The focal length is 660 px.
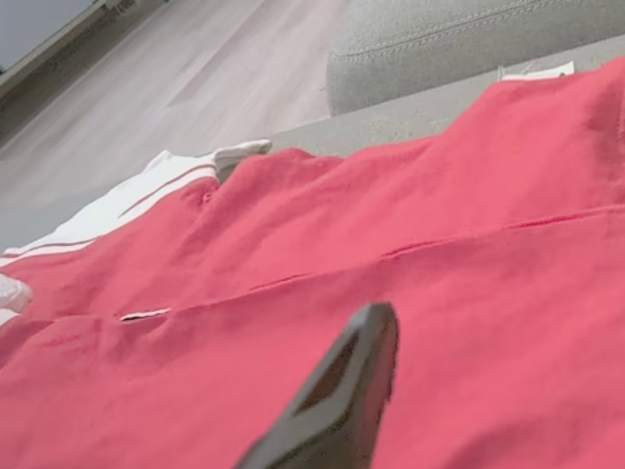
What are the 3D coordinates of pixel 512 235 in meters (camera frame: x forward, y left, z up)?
(0.201, -0.061, 0.000)

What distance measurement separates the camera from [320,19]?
2.005m

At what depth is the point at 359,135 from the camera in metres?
0.383

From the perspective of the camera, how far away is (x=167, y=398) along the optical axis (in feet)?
0.819

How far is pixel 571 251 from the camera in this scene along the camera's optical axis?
0.616ft

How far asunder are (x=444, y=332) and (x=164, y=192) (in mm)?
232

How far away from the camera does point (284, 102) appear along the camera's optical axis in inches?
63.78

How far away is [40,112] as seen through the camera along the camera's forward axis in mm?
2664

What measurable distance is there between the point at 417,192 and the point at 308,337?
0.075 metres

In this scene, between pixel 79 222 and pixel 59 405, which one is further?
pixel 79 222

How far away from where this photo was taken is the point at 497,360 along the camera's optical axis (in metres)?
0.174

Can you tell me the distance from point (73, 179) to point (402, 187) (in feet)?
5.728

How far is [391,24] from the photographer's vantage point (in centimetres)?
60.6

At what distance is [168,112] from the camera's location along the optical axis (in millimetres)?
1969

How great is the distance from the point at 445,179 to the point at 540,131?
4.3cm

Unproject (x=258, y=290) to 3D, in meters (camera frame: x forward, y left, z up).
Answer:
(0.251, 0.018, -0.020)

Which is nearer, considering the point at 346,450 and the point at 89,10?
the point at 346,450

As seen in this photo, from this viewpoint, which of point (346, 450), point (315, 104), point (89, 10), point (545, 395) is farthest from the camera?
point (89, 10)

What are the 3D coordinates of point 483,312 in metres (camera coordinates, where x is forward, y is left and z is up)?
(0.191, -0.049, -0.023)

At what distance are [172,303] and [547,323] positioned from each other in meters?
0.176

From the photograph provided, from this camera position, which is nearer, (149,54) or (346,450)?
(346,450)

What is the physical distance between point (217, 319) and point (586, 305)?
140 millimetres

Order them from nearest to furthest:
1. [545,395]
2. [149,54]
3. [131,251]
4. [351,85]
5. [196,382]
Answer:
[545,395]
[196,382]
[131,251]
[351,85]
[149,54]
